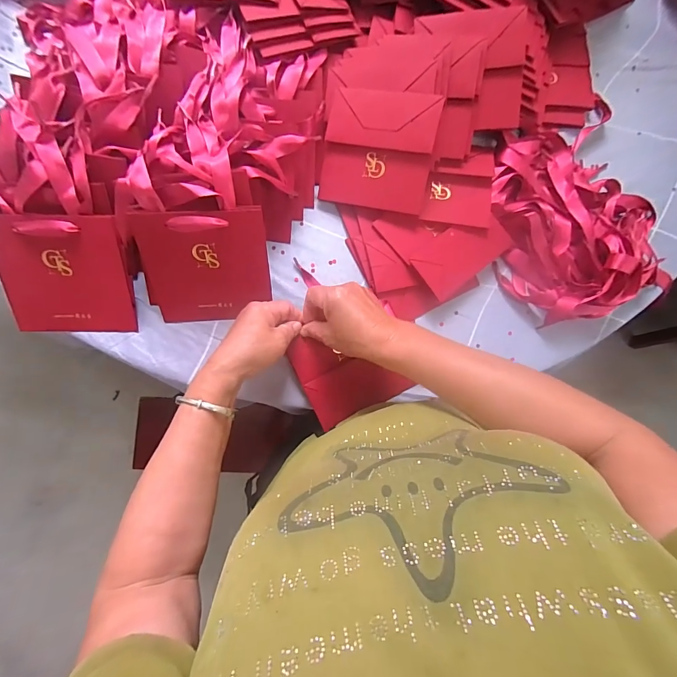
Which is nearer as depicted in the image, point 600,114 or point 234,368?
point 234,368

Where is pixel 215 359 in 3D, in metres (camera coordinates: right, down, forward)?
(-0.123, 0.021, 0.352)

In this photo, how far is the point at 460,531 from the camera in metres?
0.19

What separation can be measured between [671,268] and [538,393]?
0.45 metres

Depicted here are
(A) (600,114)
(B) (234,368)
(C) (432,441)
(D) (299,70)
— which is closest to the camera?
(C) (432,441)

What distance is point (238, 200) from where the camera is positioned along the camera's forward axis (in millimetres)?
391

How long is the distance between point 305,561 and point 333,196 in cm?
43.0

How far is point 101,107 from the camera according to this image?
1.345 ft

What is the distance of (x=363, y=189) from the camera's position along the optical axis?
1.556 feet

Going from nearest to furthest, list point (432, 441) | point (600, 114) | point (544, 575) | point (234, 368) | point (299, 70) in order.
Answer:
point (544, 575), point (432, 441), point (234, 368), point (299, 70), point (600, 114)

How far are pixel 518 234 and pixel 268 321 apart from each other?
35.7 cm

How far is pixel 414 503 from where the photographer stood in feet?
0.69

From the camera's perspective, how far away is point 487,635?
0.15 m

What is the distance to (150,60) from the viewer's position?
41.7 centimetres

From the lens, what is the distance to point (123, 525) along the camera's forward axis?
0.30 metres

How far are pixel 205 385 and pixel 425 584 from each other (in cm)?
24.9

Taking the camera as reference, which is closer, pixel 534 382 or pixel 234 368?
pixel 534 382

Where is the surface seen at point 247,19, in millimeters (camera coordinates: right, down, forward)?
(-114, -401, 443)

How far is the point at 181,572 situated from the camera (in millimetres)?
303

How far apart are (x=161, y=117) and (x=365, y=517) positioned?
48.8 cm

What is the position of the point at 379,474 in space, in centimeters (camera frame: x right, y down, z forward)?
(2.7, 9.0, 23.3)

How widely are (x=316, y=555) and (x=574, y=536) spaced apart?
0.430 ft

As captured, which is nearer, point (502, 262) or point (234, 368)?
point (234, 368)
